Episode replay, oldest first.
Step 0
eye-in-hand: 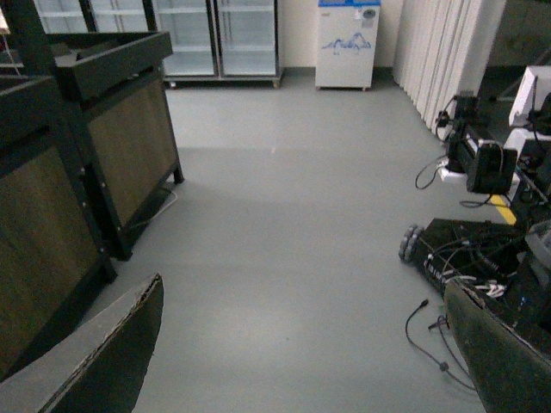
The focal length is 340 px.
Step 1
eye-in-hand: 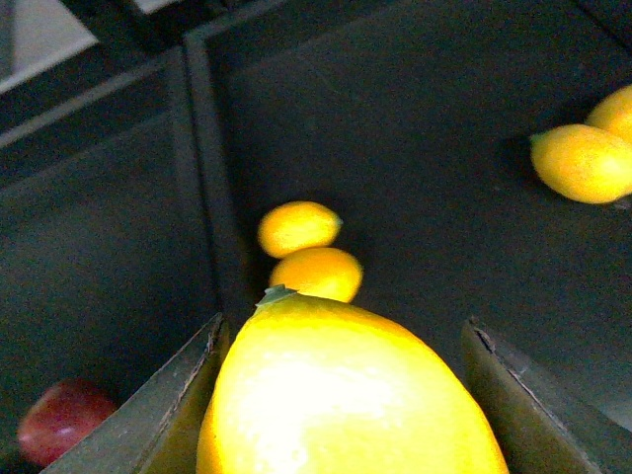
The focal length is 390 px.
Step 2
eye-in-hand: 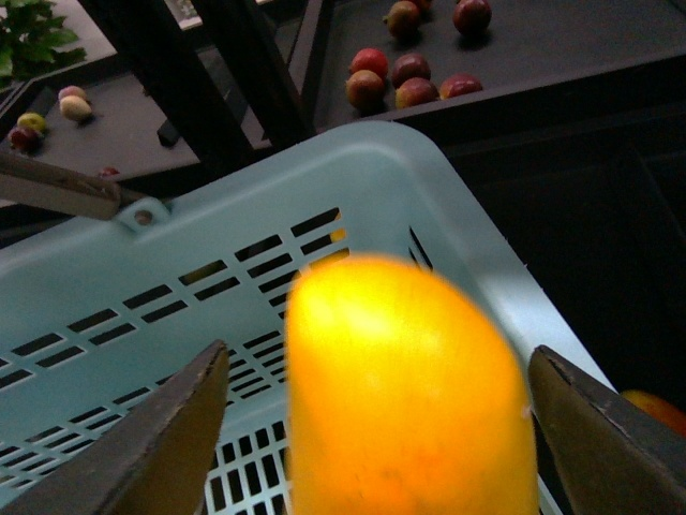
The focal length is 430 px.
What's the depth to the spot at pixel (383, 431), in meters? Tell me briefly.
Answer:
Roughly 0.09 m from the viewpoint.
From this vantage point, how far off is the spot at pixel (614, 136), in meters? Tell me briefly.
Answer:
0.59 m from the camera.
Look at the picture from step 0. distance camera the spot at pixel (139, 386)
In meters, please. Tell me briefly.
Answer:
0.09 m or so.
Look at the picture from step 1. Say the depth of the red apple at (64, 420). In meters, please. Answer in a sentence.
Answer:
It's about 0.38 m away.
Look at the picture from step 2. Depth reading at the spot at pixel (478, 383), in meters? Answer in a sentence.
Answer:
I'd estimate 0.09 m.
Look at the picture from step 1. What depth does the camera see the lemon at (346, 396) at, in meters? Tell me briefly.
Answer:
Approximately 0.07 m.
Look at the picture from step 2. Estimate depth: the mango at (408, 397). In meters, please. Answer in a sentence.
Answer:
The camera is 0.09 m from the mango at (408, 397).
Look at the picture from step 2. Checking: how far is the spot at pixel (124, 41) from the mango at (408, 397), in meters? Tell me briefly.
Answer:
Somewhere around 0.68 m.
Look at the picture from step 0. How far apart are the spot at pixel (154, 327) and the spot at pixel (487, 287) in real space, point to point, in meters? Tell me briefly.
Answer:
1.08 m or so.
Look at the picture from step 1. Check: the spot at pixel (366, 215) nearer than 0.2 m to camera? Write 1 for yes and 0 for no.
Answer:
0
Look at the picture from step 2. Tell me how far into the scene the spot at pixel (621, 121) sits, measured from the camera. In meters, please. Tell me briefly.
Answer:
About 0.59 m from the camera.
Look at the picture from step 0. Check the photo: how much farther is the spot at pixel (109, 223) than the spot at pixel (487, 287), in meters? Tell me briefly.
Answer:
Something like 0.26 m.
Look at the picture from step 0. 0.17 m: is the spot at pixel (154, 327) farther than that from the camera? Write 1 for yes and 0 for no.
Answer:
0
